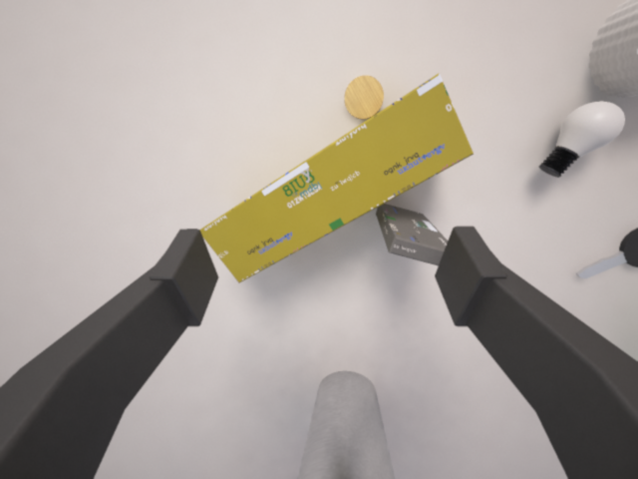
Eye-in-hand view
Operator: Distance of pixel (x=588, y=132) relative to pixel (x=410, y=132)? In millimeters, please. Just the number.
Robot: 94
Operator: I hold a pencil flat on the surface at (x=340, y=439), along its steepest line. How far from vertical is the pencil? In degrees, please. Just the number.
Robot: 6
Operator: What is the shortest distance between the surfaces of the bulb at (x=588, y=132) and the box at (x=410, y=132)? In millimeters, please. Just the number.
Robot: 51
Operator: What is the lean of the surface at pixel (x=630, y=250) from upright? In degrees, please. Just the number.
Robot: 90
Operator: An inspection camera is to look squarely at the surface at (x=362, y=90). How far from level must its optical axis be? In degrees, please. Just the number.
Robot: 90
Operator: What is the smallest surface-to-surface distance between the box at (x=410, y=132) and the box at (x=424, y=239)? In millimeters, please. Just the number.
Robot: 10
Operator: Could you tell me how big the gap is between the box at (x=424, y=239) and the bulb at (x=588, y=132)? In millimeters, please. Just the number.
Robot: 63
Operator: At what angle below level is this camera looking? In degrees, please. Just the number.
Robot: 68
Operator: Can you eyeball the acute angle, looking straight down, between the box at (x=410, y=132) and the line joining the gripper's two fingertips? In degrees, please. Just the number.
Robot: 31
